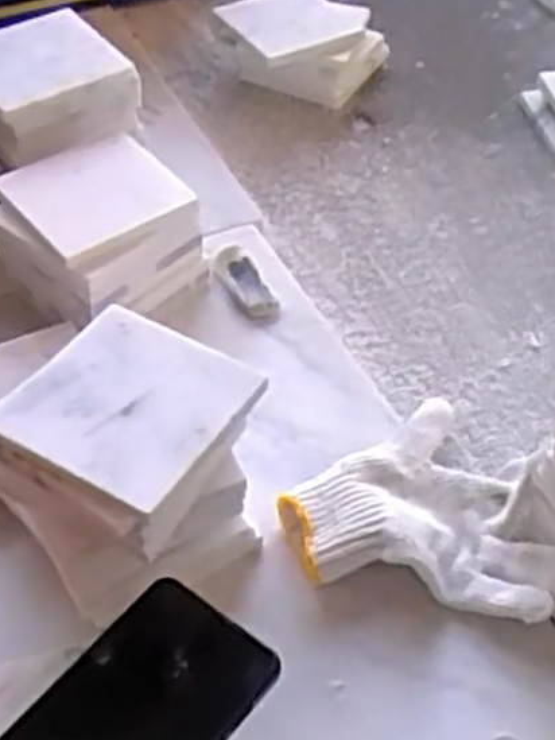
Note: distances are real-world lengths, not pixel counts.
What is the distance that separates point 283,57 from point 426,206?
189mm

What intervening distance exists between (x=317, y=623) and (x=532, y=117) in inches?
21.01

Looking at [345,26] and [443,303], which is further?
[345,26]

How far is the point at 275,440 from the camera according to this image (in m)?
0.649

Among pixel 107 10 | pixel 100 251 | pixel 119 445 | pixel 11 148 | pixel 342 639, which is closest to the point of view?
pixel 119 445

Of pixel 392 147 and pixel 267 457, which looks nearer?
pixel 267 457

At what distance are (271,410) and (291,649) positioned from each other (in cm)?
16.4

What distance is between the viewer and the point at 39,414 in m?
0.499

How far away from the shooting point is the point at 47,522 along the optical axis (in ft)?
1.695

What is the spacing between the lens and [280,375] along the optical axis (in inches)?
26.18

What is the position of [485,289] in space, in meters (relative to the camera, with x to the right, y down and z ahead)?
(0.155, -0.060, 0.753)

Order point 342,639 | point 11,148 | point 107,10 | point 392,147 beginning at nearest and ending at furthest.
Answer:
point 342,639, point 11,148, point 392,147, point 107,10

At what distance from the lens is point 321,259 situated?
775 mm

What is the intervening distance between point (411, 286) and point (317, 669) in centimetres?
32.3

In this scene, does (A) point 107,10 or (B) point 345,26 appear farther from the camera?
(A) point 107,10

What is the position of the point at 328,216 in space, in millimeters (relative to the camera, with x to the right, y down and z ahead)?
(40, -123, 809)

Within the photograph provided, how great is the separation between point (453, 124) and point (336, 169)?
12.1 centimetres

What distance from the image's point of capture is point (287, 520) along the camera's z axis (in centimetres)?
59.2

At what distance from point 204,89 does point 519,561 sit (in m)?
0.552

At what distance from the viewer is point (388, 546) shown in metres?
0.549

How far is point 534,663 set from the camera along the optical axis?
54.6 cm

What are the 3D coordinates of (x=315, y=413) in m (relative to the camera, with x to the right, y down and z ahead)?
(0.025, 0.028, 0.652)

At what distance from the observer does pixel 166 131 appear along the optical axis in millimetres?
862
